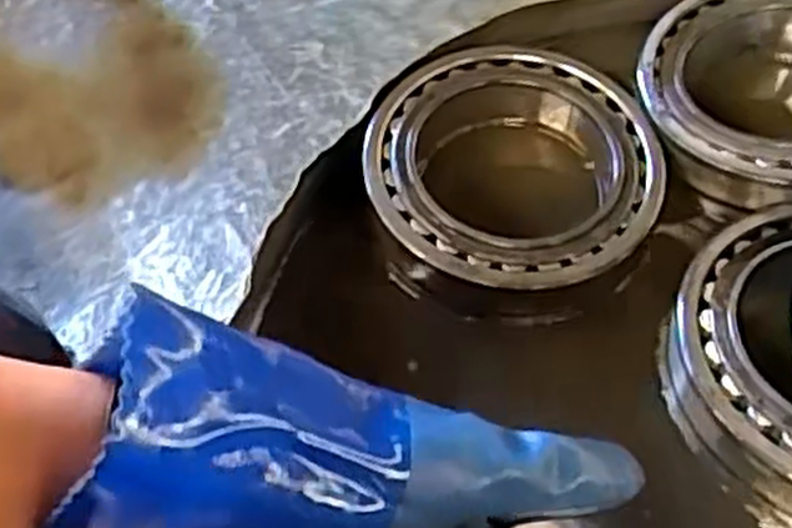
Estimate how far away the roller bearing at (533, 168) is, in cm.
55.5
